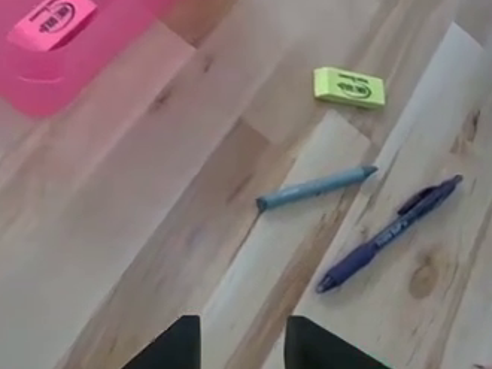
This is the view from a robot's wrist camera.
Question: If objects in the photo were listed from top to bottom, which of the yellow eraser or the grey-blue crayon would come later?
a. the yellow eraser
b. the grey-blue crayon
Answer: b

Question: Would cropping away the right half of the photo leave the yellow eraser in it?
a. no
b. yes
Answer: a

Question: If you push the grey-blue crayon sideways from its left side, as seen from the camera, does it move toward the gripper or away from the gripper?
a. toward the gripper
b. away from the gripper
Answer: b

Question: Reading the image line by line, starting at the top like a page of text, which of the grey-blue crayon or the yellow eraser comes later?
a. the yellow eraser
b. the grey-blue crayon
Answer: b

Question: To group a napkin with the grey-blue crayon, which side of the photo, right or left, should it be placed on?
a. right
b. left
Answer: a

